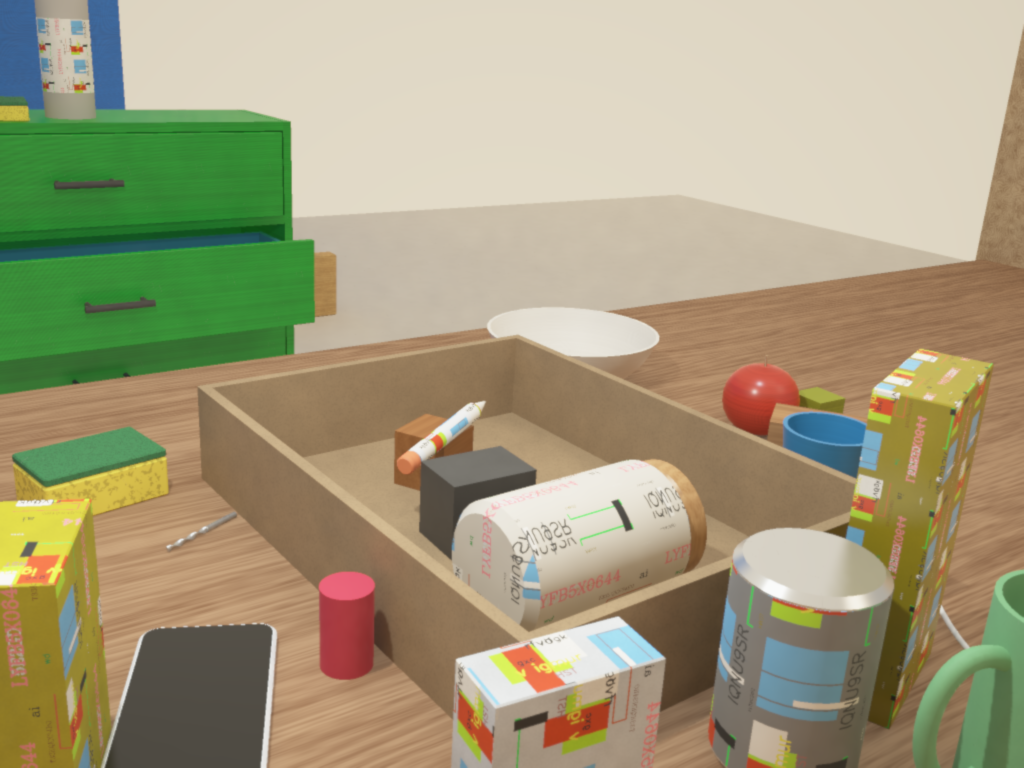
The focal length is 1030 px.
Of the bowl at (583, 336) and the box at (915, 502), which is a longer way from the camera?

bowl

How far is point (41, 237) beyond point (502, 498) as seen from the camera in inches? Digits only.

40.3

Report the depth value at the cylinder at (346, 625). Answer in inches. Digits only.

21.7

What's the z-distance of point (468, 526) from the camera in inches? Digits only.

23.5

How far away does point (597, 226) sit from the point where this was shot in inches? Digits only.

220.3

